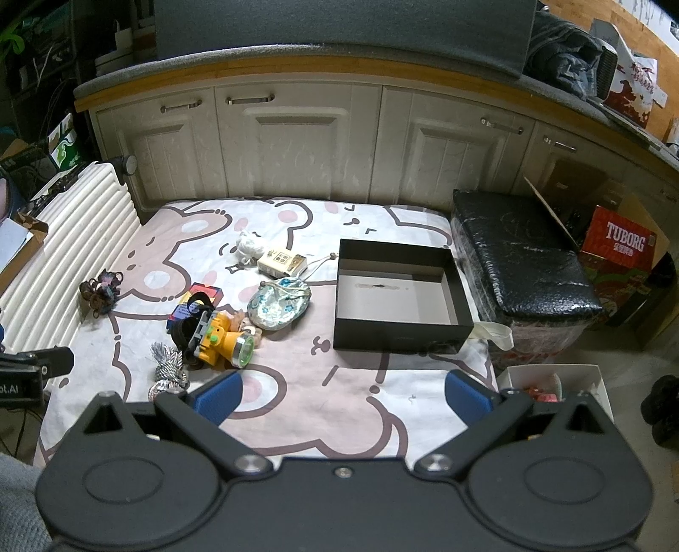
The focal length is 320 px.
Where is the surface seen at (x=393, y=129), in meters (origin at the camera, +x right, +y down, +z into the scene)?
(0.086, -0.312, 0.541)

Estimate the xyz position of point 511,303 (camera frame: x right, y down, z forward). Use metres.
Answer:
(0.235, 0.015, 0.413)

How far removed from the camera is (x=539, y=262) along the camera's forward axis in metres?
0.470

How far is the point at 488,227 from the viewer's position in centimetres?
52.3

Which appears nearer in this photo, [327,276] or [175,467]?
[175,467]

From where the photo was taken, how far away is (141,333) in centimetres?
38.8

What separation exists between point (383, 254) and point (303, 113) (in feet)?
1.006

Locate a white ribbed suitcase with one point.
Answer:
(64, 238)

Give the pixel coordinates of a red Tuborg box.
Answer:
(622, 246)

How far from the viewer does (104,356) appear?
1.153 ft

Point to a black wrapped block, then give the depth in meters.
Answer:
(522, 263), 0.465 meters

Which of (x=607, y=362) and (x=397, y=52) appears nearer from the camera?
(x=397, y=52)

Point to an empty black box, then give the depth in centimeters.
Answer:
(397, 295), 48.9 centimeters

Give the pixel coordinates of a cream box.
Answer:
(282, 261)

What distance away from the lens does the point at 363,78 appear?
0.454 m

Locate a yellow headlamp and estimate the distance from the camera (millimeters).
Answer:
[221,336], 351 millimeters

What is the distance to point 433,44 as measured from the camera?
37.0cm

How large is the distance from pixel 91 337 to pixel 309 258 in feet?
1.286

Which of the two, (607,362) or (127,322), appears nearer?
(127,322)

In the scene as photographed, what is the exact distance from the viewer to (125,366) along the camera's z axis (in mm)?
351

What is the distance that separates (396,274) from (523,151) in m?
0.393

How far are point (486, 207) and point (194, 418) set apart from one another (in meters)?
0.616

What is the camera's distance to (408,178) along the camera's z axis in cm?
62.1
